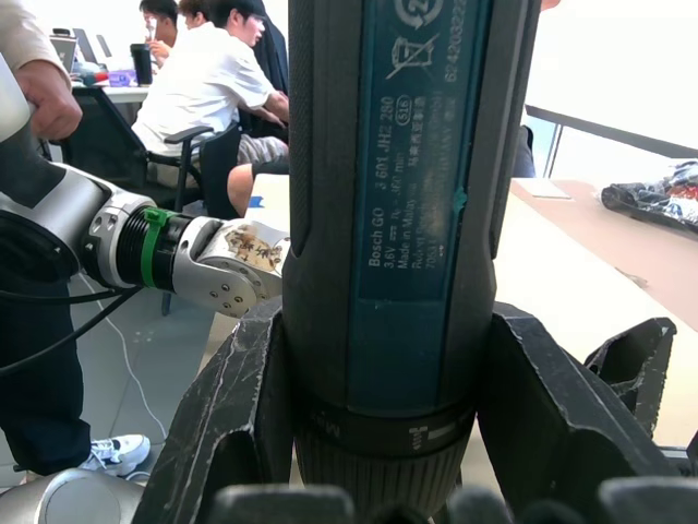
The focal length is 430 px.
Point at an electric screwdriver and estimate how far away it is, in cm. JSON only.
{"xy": [408, 87], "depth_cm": 5.6}
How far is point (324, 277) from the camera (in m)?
0.065
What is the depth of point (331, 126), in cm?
5.9
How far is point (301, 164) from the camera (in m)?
0.063
